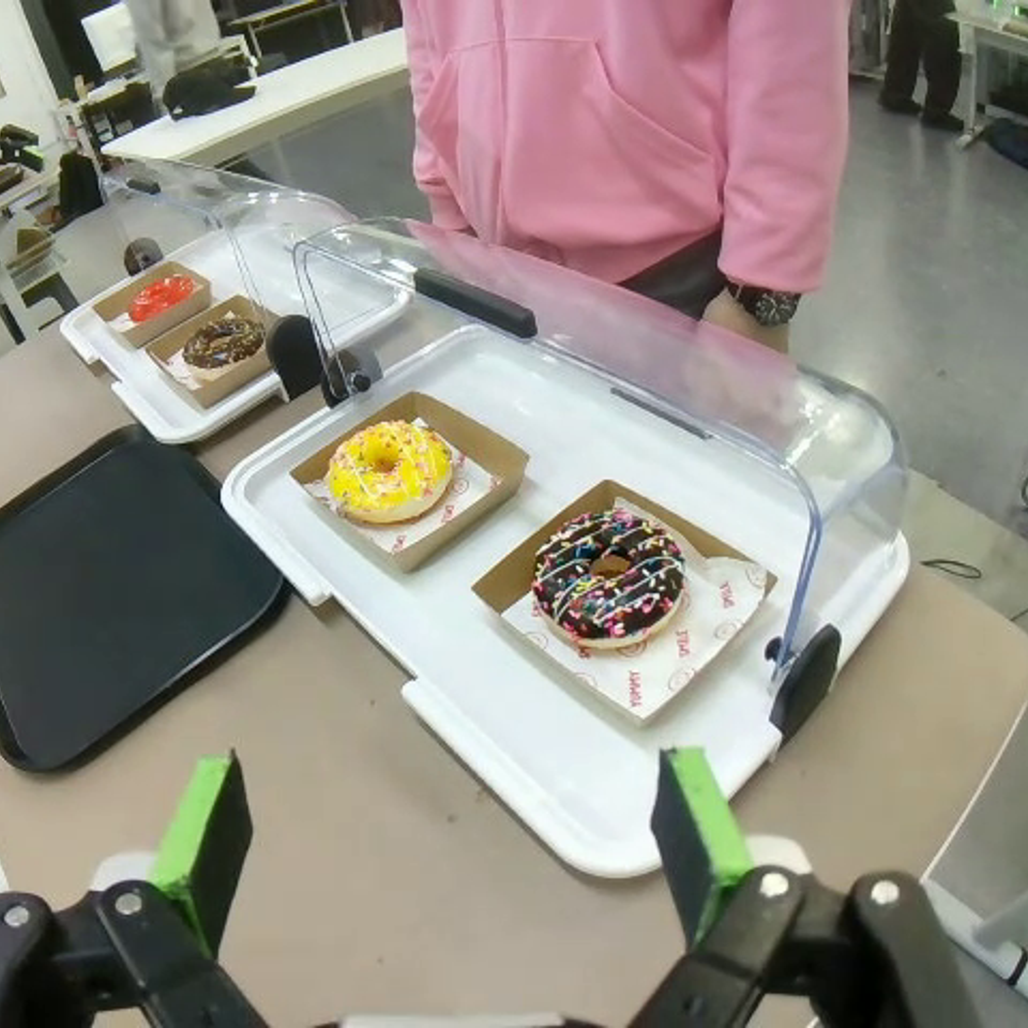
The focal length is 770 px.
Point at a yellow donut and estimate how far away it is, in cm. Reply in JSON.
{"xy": [392, 470], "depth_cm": 56.9}
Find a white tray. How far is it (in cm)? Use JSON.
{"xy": [575, 769], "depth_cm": 39.2}
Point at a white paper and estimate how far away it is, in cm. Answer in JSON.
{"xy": [641, 675], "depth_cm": 43.2}
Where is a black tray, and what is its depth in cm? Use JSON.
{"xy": [99, 590], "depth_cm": 60.1}
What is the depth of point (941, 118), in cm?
282.1
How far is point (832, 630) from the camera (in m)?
0.35
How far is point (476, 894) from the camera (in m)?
0.37
